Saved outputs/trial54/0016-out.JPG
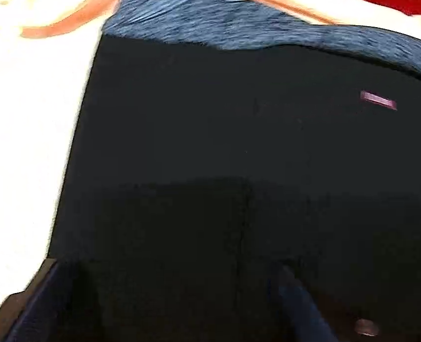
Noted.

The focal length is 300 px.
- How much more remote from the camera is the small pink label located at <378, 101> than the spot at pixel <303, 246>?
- around 2.6 centimeters
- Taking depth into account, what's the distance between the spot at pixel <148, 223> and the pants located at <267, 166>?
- around 5.6 centimeters
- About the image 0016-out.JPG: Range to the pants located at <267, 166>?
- around 13.1 centimeters
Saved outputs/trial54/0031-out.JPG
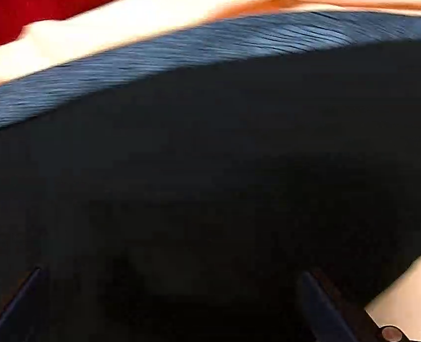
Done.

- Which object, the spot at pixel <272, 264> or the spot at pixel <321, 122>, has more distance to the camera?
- the spot at pixel <321, 122>
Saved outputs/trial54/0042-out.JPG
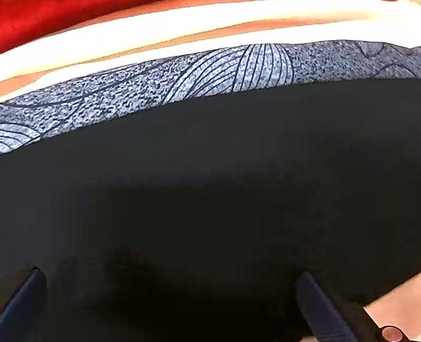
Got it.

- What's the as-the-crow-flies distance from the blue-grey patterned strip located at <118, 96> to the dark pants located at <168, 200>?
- around 6.8 centimeters
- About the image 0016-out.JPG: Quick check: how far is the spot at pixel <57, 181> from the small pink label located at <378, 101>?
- around 17.2 centimeters
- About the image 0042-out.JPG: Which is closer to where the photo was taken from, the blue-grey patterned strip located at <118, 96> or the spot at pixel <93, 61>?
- the blue-grey patterned strip located at <118, 96>
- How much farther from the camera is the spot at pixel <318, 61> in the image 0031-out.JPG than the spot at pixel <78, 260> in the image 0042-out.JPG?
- 6.3 centimeters
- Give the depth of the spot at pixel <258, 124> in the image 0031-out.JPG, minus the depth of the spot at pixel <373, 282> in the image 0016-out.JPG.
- 6.4 centimeters
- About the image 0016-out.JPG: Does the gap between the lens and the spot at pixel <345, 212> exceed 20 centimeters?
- no
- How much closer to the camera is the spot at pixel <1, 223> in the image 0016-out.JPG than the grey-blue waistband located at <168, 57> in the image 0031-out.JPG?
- 6.0 centimeters
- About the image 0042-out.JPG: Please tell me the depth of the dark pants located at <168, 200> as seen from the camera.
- around 15.0 centimeters
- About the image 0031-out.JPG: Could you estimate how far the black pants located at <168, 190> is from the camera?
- around 16.5 centimeters
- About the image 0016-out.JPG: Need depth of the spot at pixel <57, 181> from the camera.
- around 13.4 centimeters
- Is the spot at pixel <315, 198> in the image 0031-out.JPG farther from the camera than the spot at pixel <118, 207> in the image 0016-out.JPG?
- yes
